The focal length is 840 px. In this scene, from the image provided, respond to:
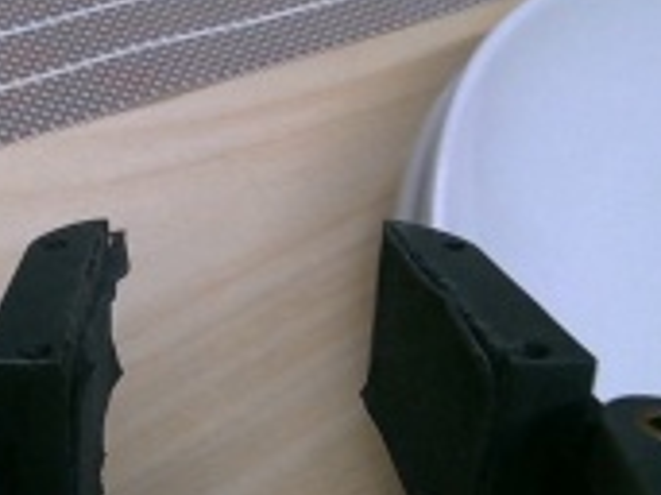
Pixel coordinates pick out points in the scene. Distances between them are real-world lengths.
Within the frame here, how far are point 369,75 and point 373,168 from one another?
2.6cm

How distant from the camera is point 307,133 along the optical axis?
18.3cm

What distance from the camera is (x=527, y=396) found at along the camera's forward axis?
78 millimetres

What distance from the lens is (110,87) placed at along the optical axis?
0.168 metres

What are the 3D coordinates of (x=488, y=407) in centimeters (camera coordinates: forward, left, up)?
(7.9, -1.4, -1.4)

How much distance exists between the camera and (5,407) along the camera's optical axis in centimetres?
6.9

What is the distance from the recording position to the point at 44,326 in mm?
75

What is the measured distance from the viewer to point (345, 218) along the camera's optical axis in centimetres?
17.6

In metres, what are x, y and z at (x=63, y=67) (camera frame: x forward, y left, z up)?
(0.165, 0.055, 0.037)

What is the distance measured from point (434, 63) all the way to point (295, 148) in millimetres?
49

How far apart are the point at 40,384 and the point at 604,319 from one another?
0.473ft

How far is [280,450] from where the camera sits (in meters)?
0.146

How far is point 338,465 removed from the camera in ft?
0.491

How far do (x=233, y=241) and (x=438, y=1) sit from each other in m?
0.095

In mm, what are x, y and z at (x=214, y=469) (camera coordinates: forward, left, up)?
(140, 20, -37)

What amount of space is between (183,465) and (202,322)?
27 millimetres

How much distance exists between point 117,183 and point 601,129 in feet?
0.360

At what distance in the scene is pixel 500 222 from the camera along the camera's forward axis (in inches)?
7.14
